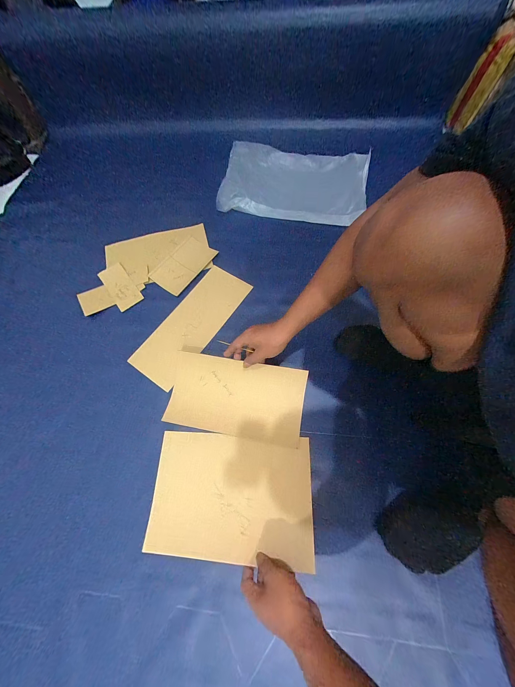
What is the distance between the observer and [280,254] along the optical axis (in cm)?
69.0

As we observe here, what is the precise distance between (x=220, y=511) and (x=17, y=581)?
41.9 centimetres

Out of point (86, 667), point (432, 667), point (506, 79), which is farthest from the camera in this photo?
point (506, 79)

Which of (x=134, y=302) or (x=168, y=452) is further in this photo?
(x=134, y=302)

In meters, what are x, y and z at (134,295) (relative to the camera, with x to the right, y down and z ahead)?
(-0.339, -0.131, 0.646)

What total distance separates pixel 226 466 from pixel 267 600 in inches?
8.13

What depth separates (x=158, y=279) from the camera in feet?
2.167

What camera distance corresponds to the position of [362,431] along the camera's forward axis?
488 millimetres

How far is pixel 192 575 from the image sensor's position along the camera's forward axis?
460 millimetres

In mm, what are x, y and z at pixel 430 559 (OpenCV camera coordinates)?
(293, 366, 398)

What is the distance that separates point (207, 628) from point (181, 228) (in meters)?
0.918

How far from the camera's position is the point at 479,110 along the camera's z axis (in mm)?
719

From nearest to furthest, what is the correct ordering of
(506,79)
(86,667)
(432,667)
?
(432,667) < (86,667) < (506,79)

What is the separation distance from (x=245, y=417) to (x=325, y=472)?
0.193 meters

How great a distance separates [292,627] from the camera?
290 mm

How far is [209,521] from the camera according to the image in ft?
1.438

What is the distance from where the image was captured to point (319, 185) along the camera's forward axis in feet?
2.765

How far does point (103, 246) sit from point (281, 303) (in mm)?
560

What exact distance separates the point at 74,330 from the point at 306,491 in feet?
2.221

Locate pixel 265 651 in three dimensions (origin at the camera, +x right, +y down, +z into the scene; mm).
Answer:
(13, 504, 385)

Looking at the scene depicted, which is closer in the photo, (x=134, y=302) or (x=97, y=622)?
(x=97, y=622)

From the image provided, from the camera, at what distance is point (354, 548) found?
1.396 feet

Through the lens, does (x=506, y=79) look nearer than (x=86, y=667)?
No
